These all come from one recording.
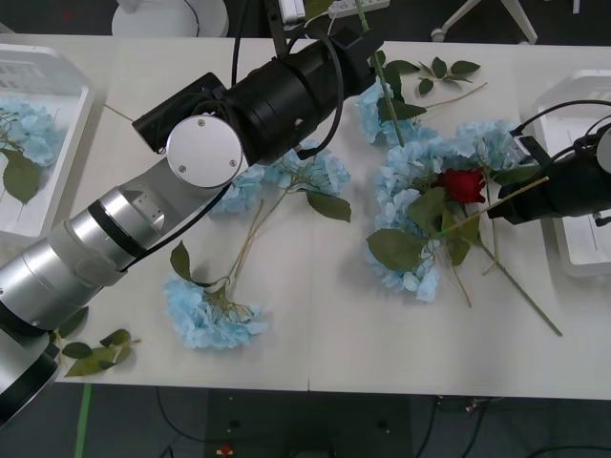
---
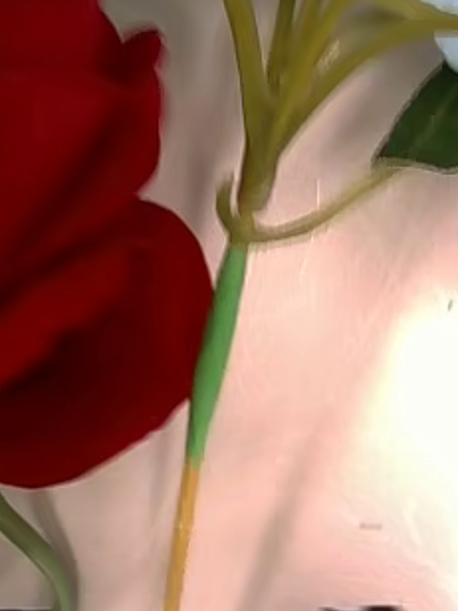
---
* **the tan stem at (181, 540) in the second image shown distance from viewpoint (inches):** 6
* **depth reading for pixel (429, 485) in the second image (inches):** 5
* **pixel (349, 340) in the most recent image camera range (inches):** 5
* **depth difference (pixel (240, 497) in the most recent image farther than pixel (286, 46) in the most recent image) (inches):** 1
